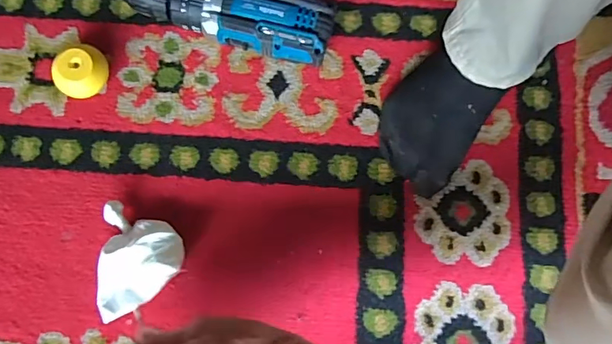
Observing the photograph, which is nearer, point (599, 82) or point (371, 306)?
point (371, 306)

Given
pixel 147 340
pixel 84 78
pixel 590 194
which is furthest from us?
pixel 590 194

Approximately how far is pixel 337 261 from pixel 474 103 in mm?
183

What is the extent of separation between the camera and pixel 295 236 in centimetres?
41.8

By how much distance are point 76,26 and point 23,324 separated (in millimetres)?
282

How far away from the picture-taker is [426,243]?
0.43 m

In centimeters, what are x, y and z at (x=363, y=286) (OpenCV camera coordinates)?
(5.2, 10.4, 41.8)

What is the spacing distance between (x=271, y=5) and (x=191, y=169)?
16.4 cm

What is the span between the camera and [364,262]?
42.0 cm

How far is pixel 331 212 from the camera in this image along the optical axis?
0.42m

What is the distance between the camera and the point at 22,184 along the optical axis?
402mm

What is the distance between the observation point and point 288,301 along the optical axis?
408 mm

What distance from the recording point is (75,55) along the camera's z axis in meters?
0.40

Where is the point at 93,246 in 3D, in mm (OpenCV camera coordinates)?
(-192, 67, 398)

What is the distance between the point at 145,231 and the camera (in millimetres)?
386

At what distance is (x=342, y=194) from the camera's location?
1.399 feet

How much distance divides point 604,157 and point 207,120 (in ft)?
1.25

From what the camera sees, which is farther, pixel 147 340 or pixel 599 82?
pixel 599 82

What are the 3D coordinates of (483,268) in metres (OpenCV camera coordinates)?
(0.161, 0.088, 0.430)

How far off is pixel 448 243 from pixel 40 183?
0.38 m

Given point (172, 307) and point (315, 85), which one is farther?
point (315, 85)

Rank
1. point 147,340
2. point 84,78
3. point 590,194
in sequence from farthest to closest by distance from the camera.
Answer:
1. point 590,194
2. point 84,78
3. point 147,340

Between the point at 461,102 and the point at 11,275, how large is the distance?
42.6 centimetres
